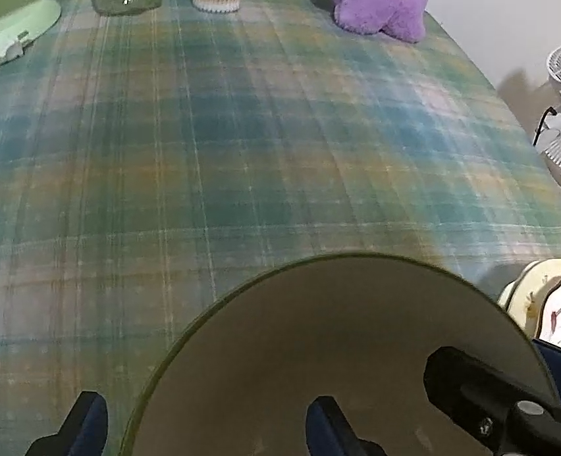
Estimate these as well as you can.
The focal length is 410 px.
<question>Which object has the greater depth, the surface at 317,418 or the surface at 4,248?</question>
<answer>surface at 4,248</answer>
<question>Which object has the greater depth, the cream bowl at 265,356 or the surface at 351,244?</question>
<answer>surface at 351,244</answer>
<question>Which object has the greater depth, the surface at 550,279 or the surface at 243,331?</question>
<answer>surface at 550,279</answer>
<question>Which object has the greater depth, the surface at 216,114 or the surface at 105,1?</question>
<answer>surface at 105,1</answer>
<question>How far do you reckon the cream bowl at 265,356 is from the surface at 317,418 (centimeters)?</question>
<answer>2.6</answer>
